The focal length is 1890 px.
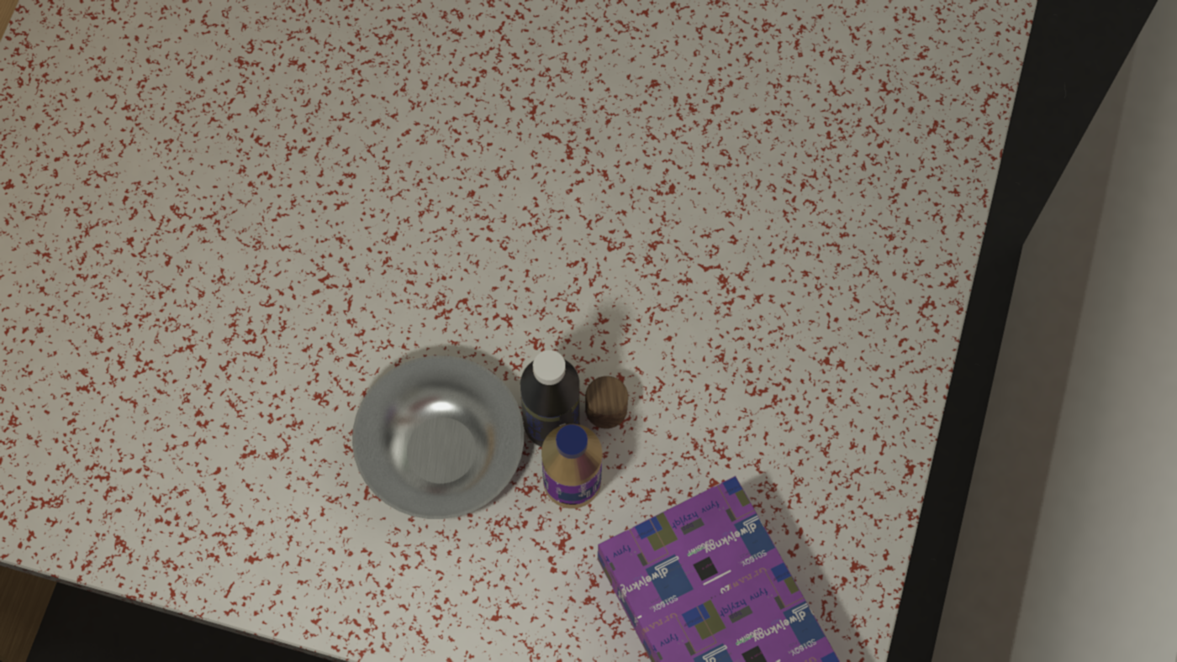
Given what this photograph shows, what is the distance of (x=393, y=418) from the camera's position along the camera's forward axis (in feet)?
6.311

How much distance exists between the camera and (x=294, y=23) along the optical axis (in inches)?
82.74

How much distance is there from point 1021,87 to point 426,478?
1.512 m

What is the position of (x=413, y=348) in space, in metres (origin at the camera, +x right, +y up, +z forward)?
(-0.182, -0.018, 1.966)

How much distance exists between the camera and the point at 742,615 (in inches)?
71.09

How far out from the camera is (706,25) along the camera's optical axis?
210.3 cm

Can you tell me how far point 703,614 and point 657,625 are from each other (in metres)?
0.045

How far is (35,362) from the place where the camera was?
77.09 inches

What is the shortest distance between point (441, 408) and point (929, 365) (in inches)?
19.92

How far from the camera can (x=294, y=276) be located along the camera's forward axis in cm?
199.4

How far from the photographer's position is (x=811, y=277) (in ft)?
6.549

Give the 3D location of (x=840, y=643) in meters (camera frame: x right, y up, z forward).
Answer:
(0.247, -0.307, 1.858)

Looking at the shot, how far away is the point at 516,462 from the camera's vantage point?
1.869m

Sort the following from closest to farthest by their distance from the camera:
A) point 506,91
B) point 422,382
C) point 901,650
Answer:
point 422,382, point 506,91, point 901,650

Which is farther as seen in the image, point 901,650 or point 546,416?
point 901,650

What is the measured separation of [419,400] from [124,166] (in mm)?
423

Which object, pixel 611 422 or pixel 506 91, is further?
pixel 506 91
